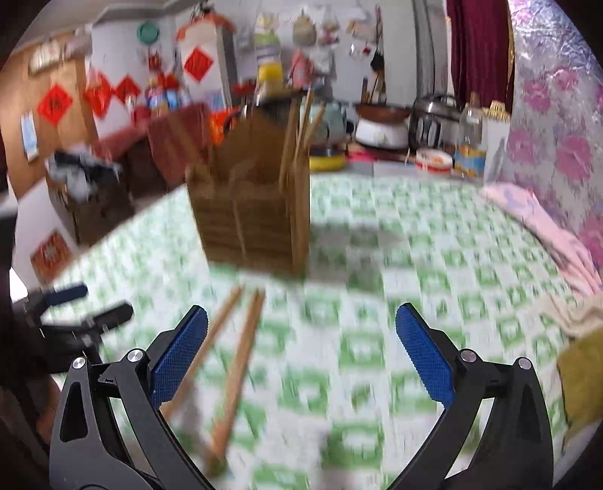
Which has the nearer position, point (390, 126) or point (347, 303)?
point (347, 303)

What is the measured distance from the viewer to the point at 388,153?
2.710 ft

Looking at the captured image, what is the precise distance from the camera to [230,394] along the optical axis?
163 mm

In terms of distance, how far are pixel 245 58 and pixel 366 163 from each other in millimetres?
2283

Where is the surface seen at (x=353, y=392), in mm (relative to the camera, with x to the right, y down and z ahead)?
(43, 128, 163)

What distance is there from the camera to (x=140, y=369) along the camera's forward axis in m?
0.056

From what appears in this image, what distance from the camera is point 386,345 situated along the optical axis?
0.199m

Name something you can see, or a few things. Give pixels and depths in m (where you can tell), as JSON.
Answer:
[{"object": "loose chopsticks", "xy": [241, 351], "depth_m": 0.203}, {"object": "pink cloth", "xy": [547, 226]}]

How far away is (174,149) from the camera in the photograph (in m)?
1.565

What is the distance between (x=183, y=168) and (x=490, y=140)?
207.4 cm

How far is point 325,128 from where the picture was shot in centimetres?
85.6

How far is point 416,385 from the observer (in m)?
0.158

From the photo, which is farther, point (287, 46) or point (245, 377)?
point (287, 46)

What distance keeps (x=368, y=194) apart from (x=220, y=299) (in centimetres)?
38.8

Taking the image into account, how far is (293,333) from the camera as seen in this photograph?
0.223 m

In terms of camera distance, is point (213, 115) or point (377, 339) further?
point (213, 115)

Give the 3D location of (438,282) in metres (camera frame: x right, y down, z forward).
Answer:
(0.176, 0.053, 0.260)

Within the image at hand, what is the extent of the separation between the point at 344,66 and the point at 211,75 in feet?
4.541
